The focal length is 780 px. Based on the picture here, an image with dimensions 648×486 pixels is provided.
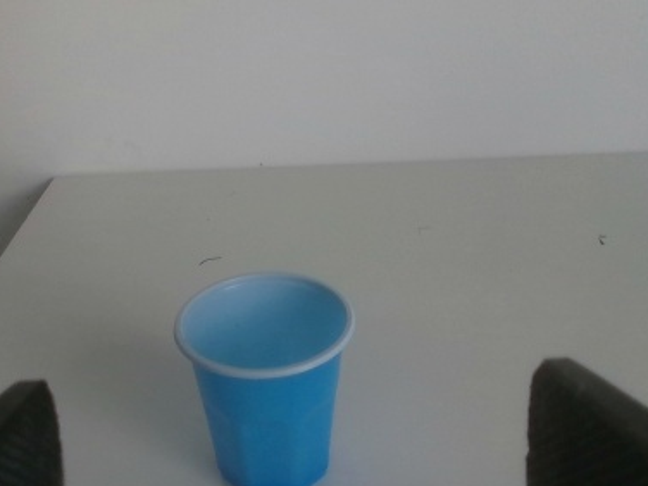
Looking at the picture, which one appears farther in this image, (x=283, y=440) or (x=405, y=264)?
(x=405, y=264)

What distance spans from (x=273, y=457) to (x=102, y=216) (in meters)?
0.326

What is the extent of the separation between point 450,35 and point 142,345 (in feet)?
1.132

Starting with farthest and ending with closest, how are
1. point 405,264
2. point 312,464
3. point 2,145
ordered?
point 2,145
point 405,264
point 312,464

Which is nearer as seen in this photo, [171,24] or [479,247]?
[479,247]

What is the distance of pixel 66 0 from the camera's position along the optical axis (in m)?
0.582

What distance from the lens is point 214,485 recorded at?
0.335 meters

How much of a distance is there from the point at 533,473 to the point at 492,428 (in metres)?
0.257

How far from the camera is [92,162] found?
64.9 cm

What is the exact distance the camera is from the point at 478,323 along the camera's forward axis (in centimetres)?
44.6

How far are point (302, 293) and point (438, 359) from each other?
11.0cm

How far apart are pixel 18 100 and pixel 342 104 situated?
0.262m

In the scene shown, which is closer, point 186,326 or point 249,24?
point 186,326

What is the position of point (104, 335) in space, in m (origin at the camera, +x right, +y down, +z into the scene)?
(-0.125, 0.053, 0.439)

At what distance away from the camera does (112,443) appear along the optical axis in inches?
14.08

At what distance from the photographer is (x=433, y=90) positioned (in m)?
0.630

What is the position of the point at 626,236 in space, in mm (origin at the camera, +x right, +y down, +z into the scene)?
(203, -4, 537)

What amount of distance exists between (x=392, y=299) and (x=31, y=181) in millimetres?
354

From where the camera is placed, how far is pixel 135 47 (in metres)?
0.602

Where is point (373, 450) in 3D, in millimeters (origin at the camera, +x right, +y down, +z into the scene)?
(22, 93, 354)

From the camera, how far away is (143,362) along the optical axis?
1.365 feet

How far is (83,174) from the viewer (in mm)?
655

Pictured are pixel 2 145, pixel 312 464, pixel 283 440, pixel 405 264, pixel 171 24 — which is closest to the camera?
pixel 283 440
